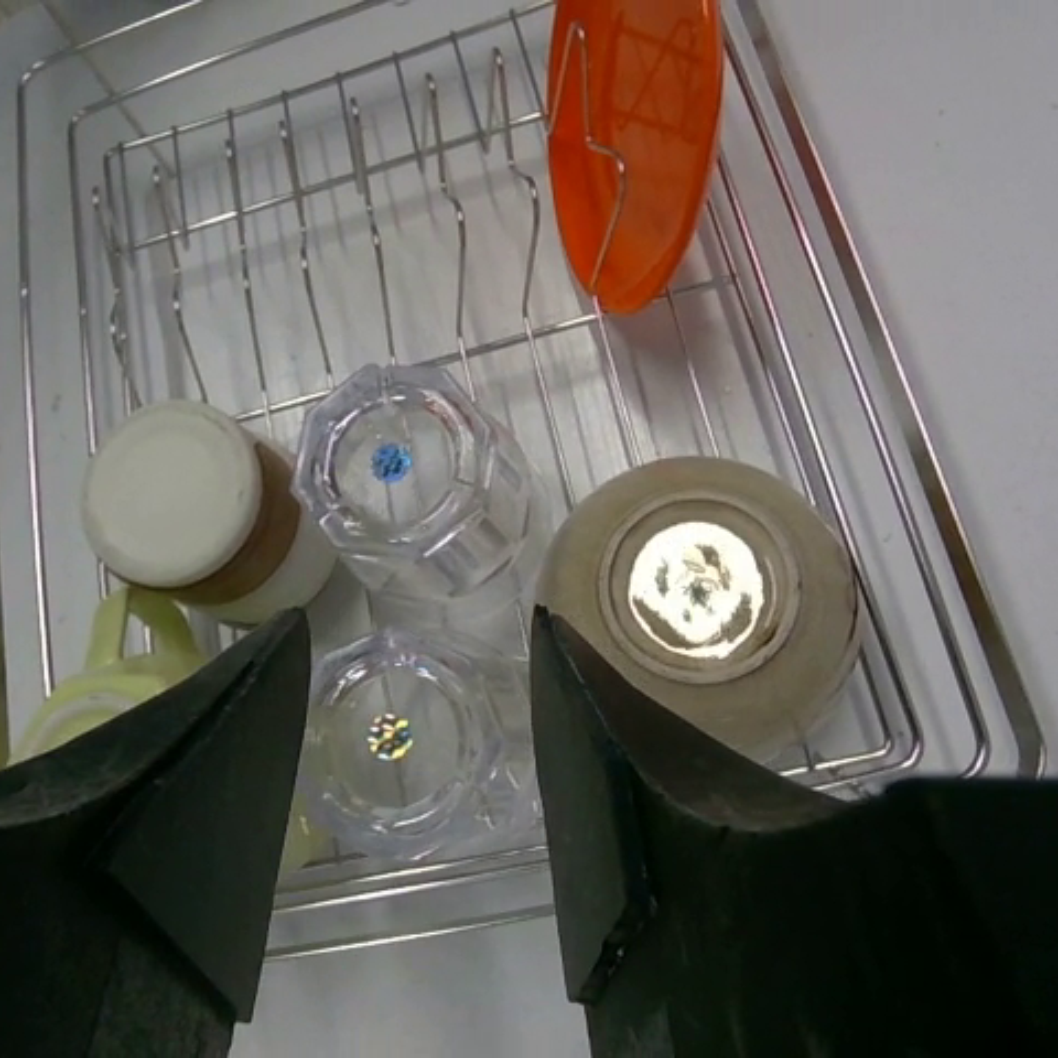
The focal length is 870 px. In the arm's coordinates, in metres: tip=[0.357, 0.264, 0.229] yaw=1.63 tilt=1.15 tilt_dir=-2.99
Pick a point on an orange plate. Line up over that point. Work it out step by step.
Orange plate: at (633, 131)
Where the gripper would land: (513, 689)
Offset right in the picture ≈ 0.045 m
Offset up in the picture ≈ 0.199 m
Picture right, in the arm's axes = (cos(yaw), sin(yaw)) = (cos(1.63), sin(1.63)) = (-0.059, 0.998)
Picture up, in the arm's axes = (-sin(yaw), cos(yaw)) = (-0.998, -0.059)
Move = offset right × picture right + offset up × picture up = 0.045 × (-0.059, 0.998) + 0.199 × (-0.998, -0.059) = (-0.201, 0.033) m
Target = tip + move = (0.357, 0.264) + (-0.201, 0.033) = (0.156, 0.297) m
Length of the move = √((-0.201)² + 0.033²) = 0.204 m
Lined up already (within 0.02 m)? 0.204 ≥ 0.02, so no
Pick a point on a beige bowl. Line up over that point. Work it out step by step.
Beige bowl: at (702, 594)
Where the gripper would land: (513, 689)
Offset right in the picture ≈ 0.057 m
Offset up in the picture ≈ 0.029 m
Picture right, in the arm's axes = (cos(yaw), sin(yaw)) = (cos(1.63), sin(1.63)) = (-0.059, 0.998)
Picture up, in the arm's axes = (-sin(yaw), cos(yaw)) = (-0.998, -0.059)
Move = offset right × picture right + offset up × picture up = 0.057 × (-0.059, 0.998) + 0.029 × (-0.998, -0.059) = (-0.032, 0.055) m
Target = tip + move = (0.357, 0.264) + (-0.032, 0.055) = (0.325, 0.319) m
Length of the move = √((-0.032)² + 0.055²) = 0.064 m
Lined up already (within 0.02 m)? 0.064 ≥ 0.02, so no
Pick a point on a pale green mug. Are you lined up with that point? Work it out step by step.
Pale green mug: at (87, 686)
Where the gripper would land: (513, 689)
Offset right in the picture ≈ -0.120 m
Offset up in the picture ≈ -0.001 m
Picture right, in the arm's axes = (cos(yaw), sin(yaw)) = (cos(1.63), sin(1.63)) = (-0.059, 0.998)
Picture up, in the arm's axes = (-sin(yaw), cos(yaw)) = (-0.998, -0.059)
Move = offset right × picture right + offset up × picture up = -0.120 × (-0.059, 0.998) + (-0.001) × (-0.998, -0.059) = (0.008, -0.120) m
Target = tip + move = (0.357, 0.264) + (0.008, -0.120) = (0.365, 0.144) m
Length of the move = √(0.008² + (-0.120)²) = 0.120 m
Lined up (within 0.02 m)? 0.120 ≥ 0.02, so no
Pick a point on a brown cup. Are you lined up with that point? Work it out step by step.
Brown cup: at (199, 512)
Where the gripper would land: (513, 689)
Offset right in the picture ≈ -0.101 m
Offset up in the picture ≈ 0.057 m
Picture right, in the arm's axes = (cos(yaw), sin(yaw)) = (cos(1.63), sin(1.63)) = (-0.059, 0.998)
Picture up, in the arm's axes = (-sin(yaw), cos(yaw)) = (-0.998, -0.059)
Move = offset right × picture right + offset up × picture up = -0.101 × (-0.059, 0.998) + 0.057 × (-0.998, -0.059) = (-0.051, -0.104) m
Target = tip + move = (0.357, 0.264) + (-0.051, -0.104) = (0.306, 0.160) m
Length of the move = √((-0.051)² + (-0.104)²) = 0.116 m
Lined up (within 0.02 m)? 0.116 ≥ 0.02, so no
